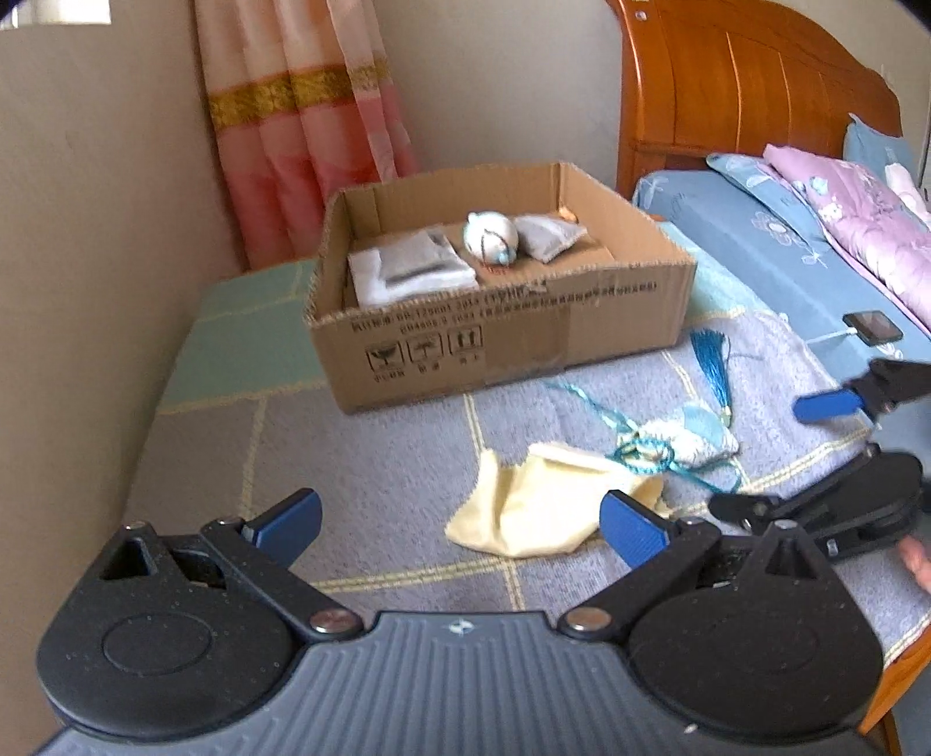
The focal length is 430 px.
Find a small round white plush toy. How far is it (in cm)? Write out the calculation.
Position in the image: (489, 234)
Endpoints: (463, 239), (518, 239)
Span in pixels = 518 - 463 = 55 px
Real span ≈ 4.6 cm
Depth = focal length * real span / span in pixels = 430 * 4.6 / 55 = 36.0 cm
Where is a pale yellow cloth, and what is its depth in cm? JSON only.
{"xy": [538, 507], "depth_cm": 20.7}
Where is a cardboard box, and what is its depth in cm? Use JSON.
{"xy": [615, 295], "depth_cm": 25.5}
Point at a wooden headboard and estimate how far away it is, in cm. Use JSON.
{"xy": [713, 74], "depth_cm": 78.4}
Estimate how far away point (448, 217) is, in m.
0.45
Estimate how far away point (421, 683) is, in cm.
4.7
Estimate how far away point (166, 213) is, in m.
0.39
